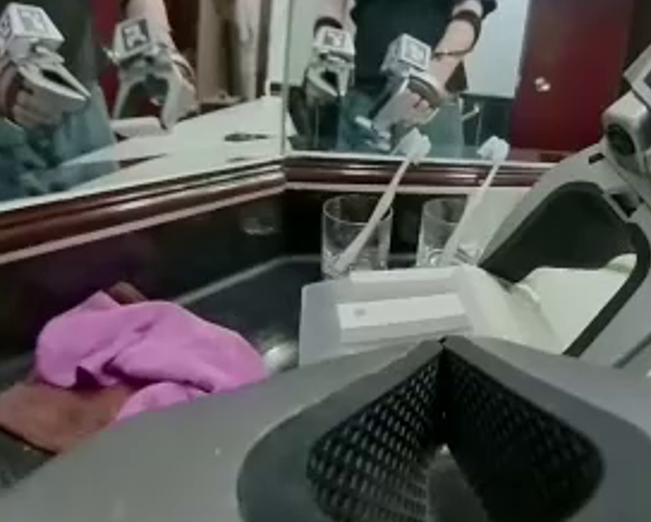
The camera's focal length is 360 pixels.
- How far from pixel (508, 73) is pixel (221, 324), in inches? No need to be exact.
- About 77 inches.
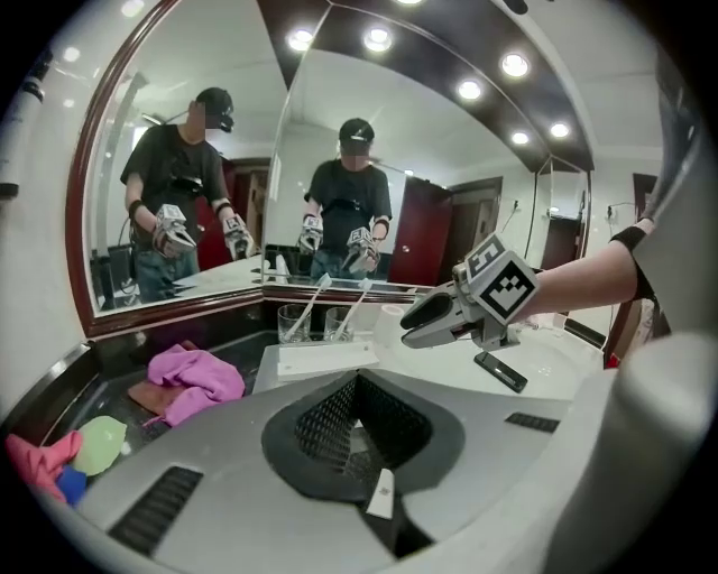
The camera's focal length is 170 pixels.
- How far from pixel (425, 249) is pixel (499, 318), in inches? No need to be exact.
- About 82 inches.
